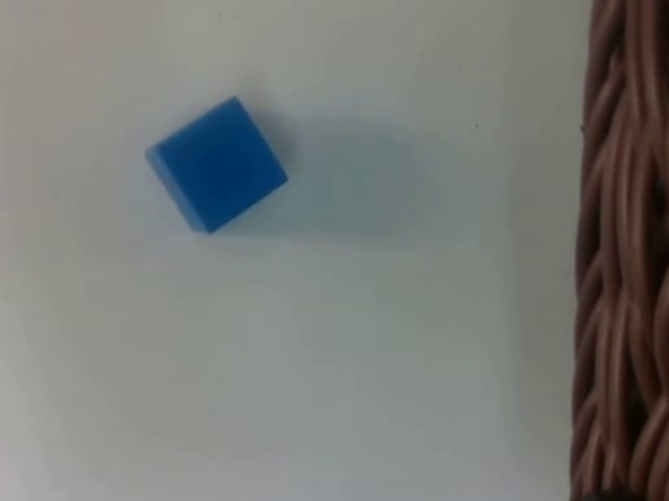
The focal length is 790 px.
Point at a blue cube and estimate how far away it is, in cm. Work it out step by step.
Pixel: (217, 164)
Edges: (171, 196), (264, 136)
Size in the image = √((264 - 171)² + (196 - 136)²) = 111 px
True size ≈ 3.5 cm
Depth = focal length × true size / size in the image = 790 × 3.5 / 111 = 24.9 cm
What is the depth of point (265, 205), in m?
0.274
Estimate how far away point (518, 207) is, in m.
0.309
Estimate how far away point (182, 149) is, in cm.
24.0
